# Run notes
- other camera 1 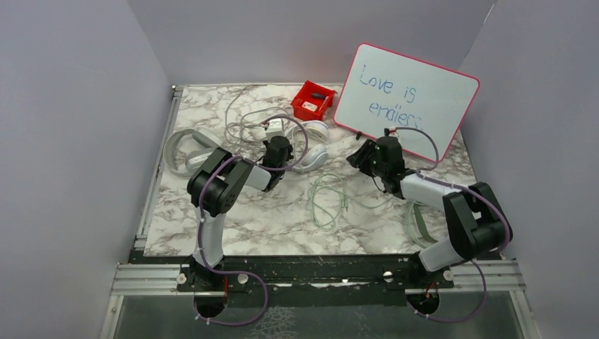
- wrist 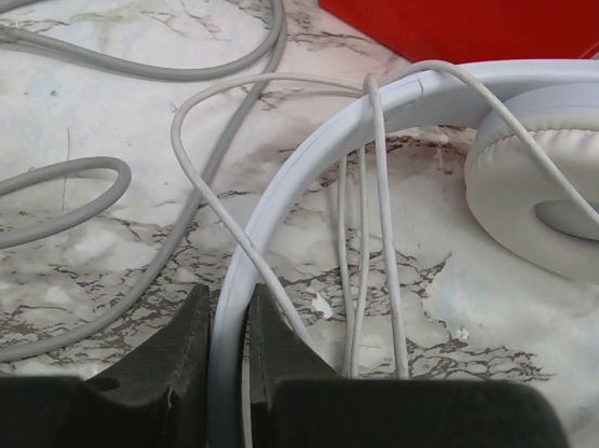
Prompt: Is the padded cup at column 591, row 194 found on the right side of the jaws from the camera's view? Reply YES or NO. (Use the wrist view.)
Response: YES

